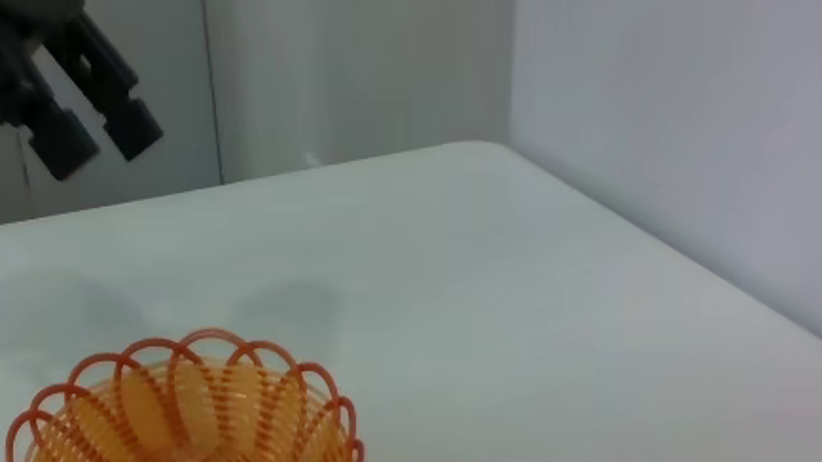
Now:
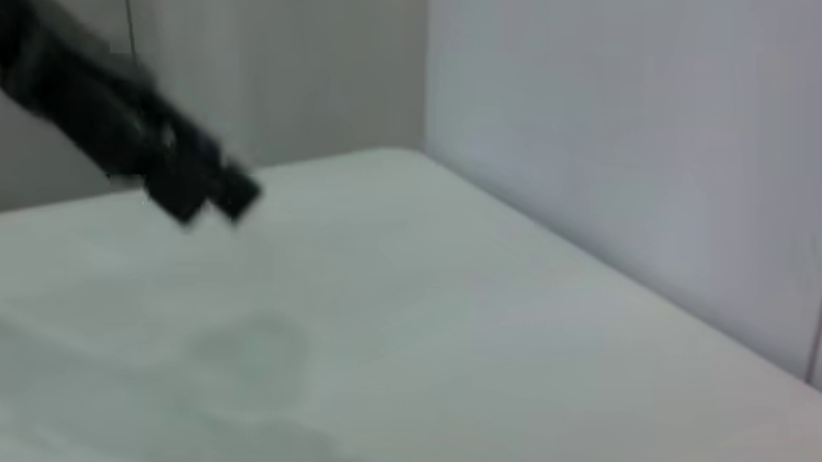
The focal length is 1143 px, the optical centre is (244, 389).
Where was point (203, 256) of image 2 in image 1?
[278, 256]
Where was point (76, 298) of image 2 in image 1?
[148, 300]
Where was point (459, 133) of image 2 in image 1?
[546, 124]
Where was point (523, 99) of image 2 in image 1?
[617, 89]
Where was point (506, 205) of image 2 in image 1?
[596, 200]
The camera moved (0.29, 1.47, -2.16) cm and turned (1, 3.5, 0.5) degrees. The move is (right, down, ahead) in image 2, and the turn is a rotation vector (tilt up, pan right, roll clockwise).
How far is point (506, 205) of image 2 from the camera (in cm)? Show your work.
Match in image 1: (596, 200)
Lens distortion: small
Without the rotation = (596, 200) rotated by (-1, -3.5, -0.5) degrees = (519, 221)
Disparity in y = 221 − 205 = 16 px
Pixels from centre = 221 − 389 = -168 px
Depth = (focal length × move down − pixels from centre × move ahead) / disparity = (1143 × 1.47 − (-168) × (-2.16)) / 16 = (1680.21 − 362.88) / 16 = 1317.33 / 16 = 82.3 cm
